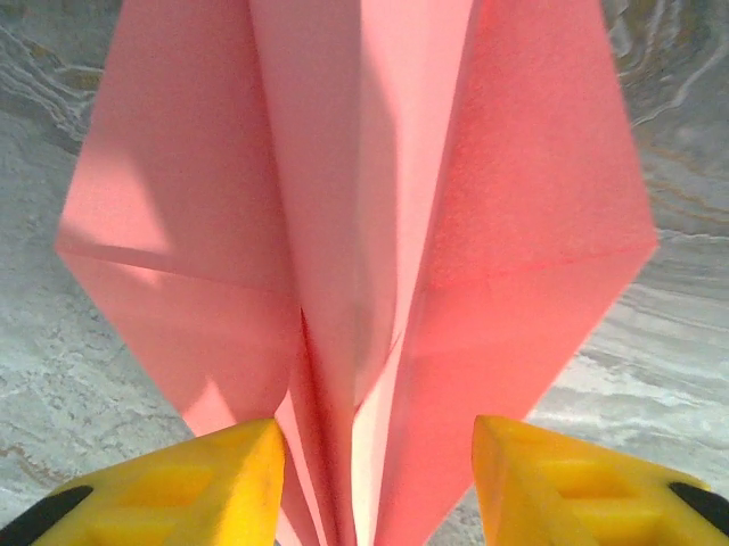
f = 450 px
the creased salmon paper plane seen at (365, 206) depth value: 9.5 centimeters.
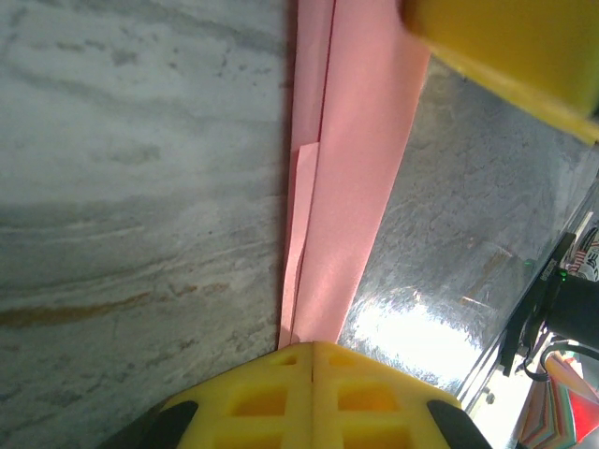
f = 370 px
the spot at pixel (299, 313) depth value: 8.6 centimeters.
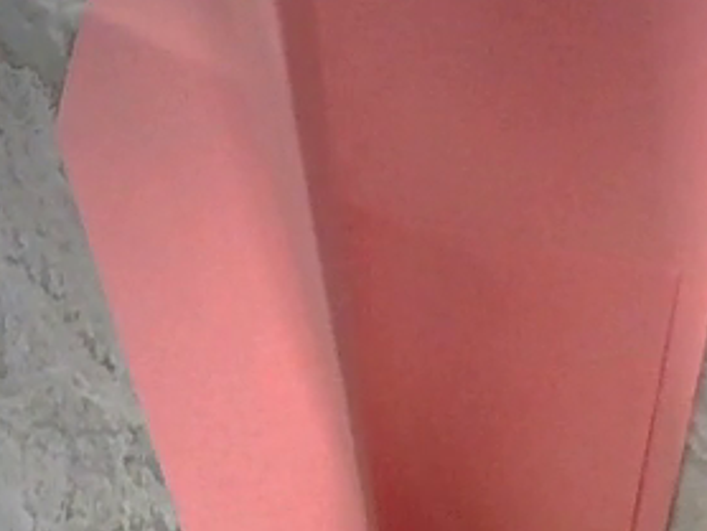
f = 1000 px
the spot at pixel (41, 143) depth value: 14.8 centimeters.
